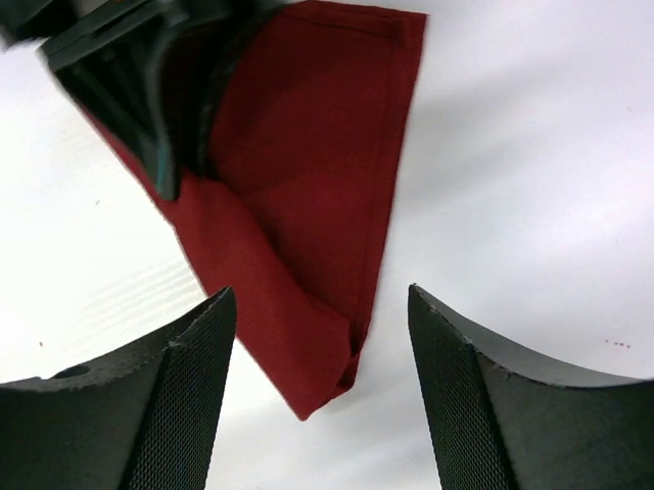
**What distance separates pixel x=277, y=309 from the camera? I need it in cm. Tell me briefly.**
Measured from the camera, pixel x=277, y=309 is 20.5 centimetres away.

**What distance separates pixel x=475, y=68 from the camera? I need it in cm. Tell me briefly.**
Measured from the camera, pixel x=475, y=68 is 23.9 centimetres away.

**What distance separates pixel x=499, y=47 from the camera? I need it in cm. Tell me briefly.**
Measured from the camera, pixel x=499, y=47 is 23.8 centimetres away.

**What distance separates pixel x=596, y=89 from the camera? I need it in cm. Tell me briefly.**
Measured from the camera, pixel x=596, y=89 is 23.4 centimetres away.

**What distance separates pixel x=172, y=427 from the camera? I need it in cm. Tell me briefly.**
Measured from the camera, pixel x=172, y=427 is 8.7 centimetres away.

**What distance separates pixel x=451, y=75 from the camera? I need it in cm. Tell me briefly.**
Measured from the camera, pixel x=451, y=75 is 24.0 centimetres away.

